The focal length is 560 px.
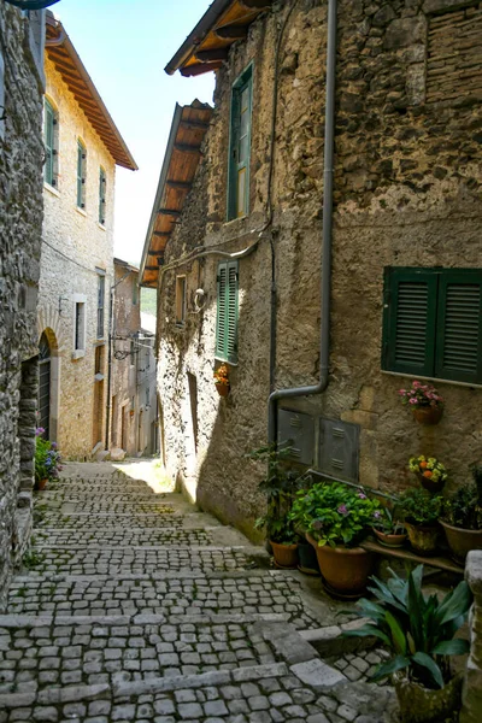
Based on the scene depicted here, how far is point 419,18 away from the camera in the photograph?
4.59 meters

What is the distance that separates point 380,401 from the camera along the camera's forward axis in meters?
4.80

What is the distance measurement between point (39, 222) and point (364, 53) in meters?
3.38

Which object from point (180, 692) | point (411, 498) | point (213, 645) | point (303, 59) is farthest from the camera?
point (303, 59)

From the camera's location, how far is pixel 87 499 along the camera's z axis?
8211mm

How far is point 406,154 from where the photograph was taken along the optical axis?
4.63 meters

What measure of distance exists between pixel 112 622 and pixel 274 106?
5005mm

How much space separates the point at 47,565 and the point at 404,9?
226 inches

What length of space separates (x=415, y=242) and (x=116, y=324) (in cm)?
1425

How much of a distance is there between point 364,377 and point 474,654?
263 cm

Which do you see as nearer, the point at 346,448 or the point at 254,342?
the point at 346,448

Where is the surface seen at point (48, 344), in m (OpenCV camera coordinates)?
(-3.84, -0.35, 11.16)

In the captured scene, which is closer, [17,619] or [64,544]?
[17,619]

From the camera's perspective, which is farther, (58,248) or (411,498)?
(58,248)

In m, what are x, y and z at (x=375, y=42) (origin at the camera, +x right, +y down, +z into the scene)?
(1.16, -2.75, 4.81)

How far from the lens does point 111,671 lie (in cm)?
320

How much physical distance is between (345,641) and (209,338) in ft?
17.2

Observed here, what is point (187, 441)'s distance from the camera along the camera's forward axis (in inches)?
400

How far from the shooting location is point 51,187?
34.3ft

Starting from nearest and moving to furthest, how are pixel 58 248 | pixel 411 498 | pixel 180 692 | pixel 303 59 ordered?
pixel 180 692 → pixel 411 498 → pixel 303 59 → pixel 58 248

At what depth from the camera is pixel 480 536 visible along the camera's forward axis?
3939 millimetres

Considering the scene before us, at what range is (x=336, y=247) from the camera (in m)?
5.07

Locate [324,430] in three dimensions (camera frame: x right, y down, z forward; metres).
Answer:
(0.79, 0.65, 5.25)
